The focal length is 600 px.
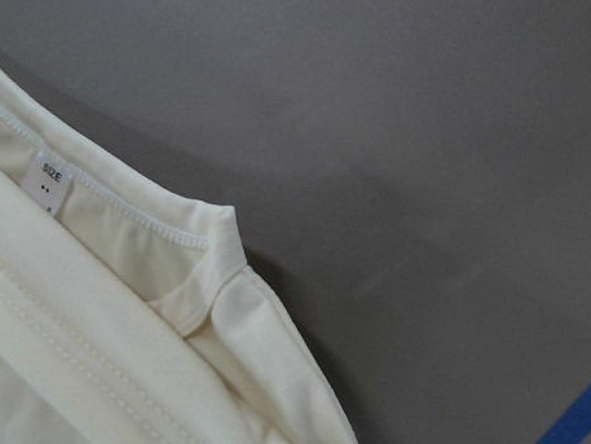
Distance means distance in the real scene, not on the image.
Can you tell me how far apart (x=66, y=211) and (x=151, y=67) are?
0.064m

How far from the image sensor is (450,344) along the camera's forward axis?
0.685 feet

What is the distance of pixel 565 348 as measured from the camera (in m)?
0.201

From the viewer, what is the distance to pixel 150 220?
210 millimetres

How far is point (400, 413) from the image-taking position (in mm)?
212

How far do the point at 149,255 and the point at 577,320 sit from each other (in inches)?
5.78

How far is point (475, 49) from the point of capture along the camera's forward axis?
8.14 inches

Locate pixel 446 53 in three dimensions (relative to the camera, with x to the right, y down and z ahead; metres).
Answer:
(0.053, -0.059, 0.209)

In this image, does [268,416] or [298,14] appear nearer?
[268,416]

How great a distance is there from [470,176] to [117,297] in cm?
12.7

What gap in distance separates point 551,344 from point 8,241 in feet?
0.622

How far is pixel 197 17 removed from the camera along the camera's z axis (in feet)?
0.748

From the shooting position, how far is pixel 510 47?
0.204m

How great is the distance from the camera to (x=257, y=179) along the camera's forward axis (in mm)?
223

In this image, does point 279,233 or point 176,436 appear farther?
point 279,233

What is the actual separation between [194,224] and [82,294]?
0.044 metres

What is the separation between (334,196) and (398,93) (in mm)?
43

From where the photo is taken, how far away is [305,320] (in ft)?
0.719

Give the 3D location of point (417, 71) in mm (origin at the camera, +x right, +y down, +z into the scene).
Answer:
(43, -53, 211)

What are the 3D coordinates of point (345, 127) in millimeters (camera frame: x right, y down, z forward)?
(18, -34, 216)

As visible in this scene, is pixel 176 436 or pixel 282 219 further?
pixel 282 219
